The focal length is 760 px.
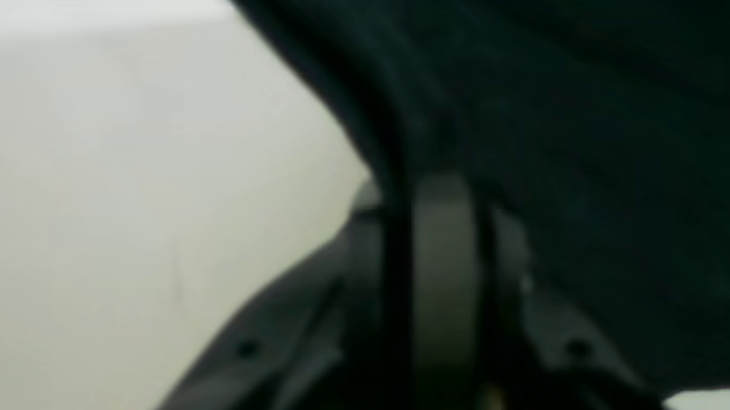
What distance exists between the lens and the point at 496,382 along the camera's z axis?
9.5 cm

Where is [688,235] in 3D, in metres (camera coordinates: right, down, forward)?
(0.068, 0.006, 0.154)

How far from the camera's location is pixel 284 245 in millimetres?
176

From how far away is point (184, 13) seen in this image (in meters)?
0.183

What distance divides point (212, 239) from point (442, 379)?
10.0cm

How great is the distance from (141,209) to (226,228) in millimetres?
21

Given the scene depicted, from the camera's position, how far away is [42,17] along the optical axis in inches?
7.38

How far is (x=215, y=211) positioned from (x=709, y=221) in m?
0.109

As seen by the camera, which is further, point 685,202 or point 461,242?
point 685,202

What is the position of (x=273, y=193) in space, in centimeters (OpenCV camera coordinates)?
(-2.0, -0.2, 17.8)

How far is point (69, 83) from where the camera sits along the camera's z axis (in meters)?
0.186

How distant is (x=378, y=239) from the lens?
0.320 ft

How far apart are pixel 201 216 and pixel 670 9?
0.367ft

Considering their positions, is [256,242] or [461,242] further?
[256,242]

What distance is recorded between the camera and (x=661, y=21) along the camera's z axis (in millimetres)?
157

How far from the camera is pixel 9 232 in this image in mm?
188

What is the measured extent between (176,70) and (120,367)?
7.0cm

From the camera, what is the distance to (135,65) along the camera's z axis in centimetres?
18.4

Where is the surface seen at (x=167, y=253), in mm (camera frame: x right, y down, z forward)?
(-45, 12, 181)

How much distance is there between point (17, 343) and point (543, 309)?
14.2cm
